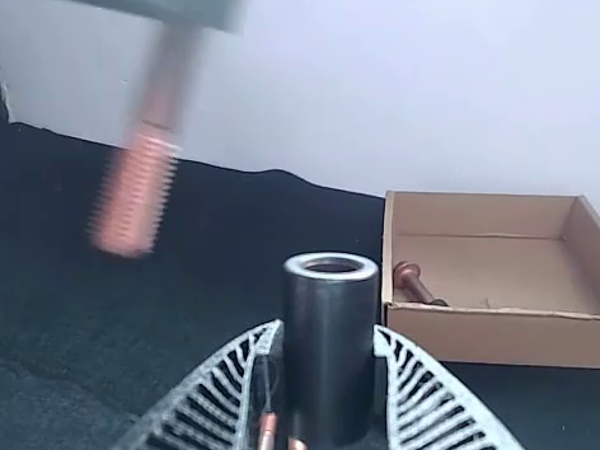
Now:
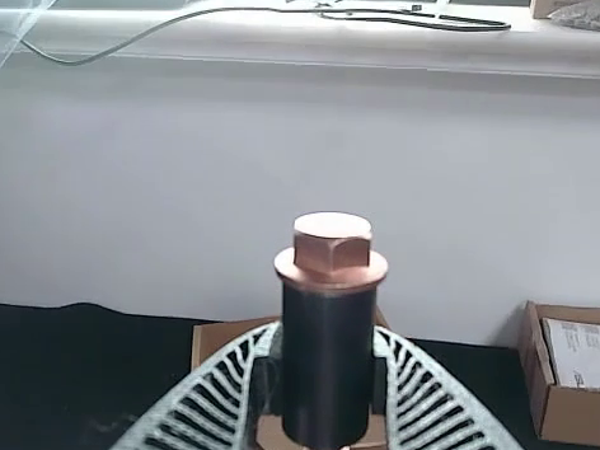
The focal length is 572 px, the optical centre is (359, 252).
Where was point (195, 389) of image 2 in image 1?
on the gripper
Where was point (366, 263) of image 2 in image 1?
moved
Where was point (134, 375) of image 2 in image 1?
[321, 237]
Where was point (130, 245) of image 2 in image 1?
[330, 112]
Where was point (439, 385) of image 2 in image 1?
on the gripper
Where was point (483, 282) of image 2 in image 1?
out of view
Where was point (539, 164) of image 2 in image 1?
out of view
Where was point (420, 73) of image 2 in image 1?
out of view
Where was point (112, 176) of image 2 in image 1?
[325, 33]
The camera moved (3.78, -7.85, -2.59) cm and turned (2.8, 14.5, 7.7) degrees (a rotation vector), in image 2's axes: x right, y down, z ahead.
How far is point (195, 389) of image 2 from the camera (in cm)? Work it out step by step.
In image 1: it moves with the camera, so can't triangulate
Depth: about 10.7 cm
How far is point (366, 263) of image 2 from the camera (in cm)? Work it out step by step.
In image 1: it moved, so can't triangulate
Depth: about 11.9 cm
